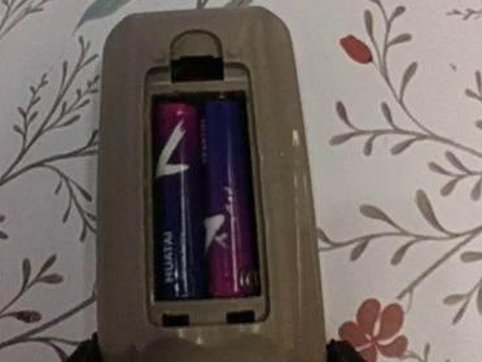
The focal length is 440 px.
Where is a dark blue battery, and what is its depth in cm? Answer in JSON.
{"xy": [176, 171], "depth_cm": 9.2}
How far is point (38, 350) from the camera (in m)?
0.101
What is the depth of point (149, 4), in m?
0.135
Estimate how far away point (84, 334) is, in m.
0.102
